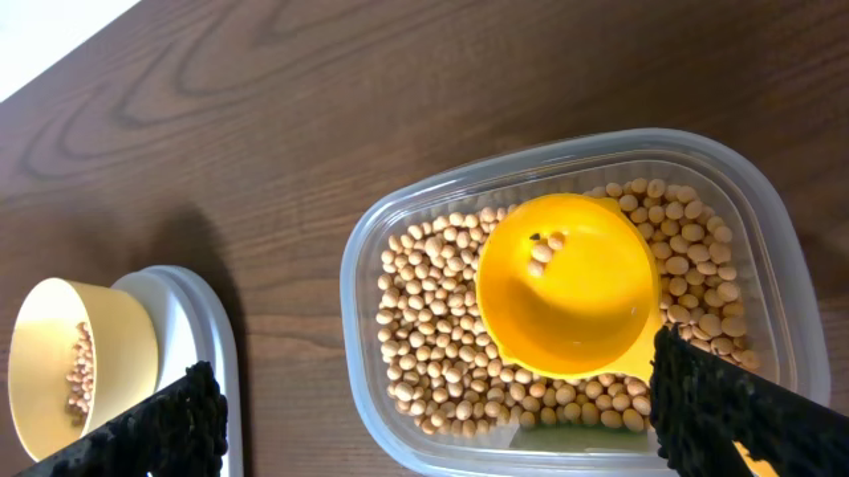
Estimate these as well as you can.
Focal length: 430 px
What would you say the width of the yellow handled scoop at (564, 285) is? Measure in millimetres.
It's about 65 mm across.
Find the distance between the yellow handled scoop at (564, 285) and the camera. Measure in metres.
About 0.176 m.
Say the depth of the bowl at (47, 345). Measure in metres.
Its depth is about 0.313 m.
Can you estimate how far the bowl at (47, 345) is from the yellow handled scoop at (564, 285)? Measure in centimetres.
Roughly 36.5 cm in a straight line.
